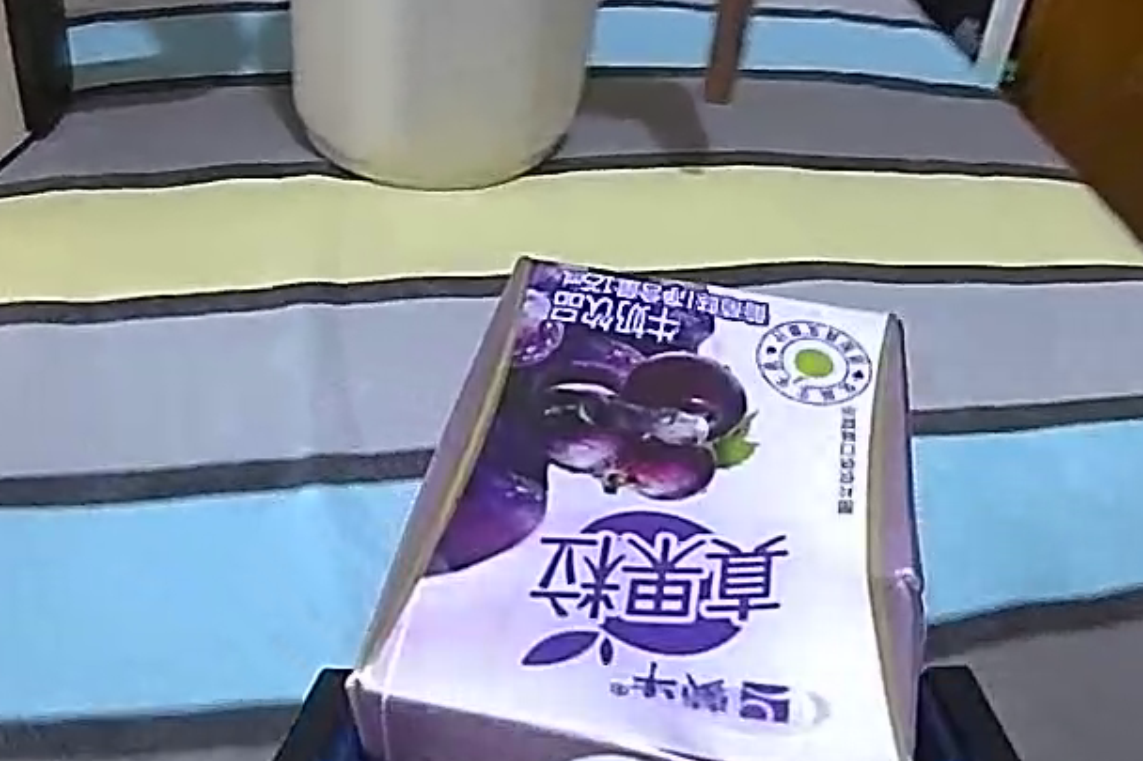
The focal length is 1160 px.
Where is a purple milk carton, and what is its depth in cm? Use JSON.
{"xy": [664, 562], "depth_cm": 11.3}
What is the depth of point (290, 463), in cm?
20.1
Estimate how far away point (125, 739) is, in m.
0.154
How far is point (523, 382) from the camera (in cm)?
13.0
